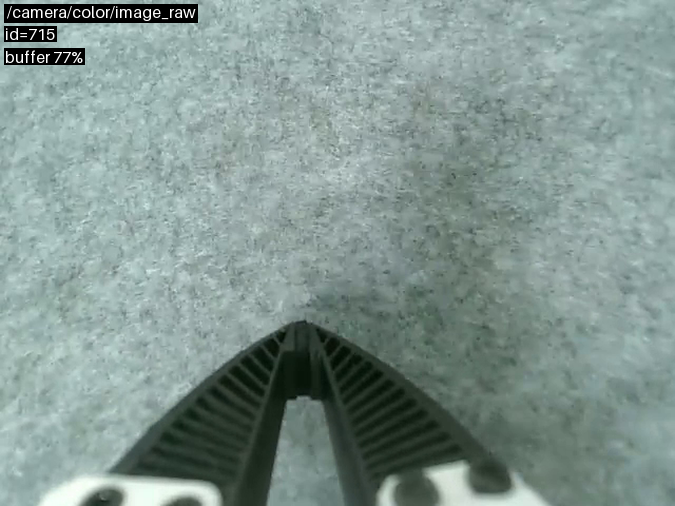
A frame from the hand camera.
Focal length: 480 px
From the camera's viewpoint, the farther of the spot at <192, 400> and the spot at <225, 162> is the spot at <225, 162>.
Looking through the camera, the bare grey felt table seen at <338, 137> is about 6.7 in away.
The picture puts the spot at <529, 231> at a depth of 6.2 in.
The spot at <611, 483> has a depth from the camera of 5.3 in.
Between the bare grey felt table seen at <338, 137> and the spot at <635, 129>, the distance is 4.1 in.
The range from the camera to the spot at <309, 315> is 6.1 in.
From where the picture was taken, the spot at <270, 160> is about 6.7 in away.
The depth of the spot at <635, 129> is 6.6 in.
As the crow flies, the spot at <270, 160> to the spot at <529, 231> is 3.6 in.
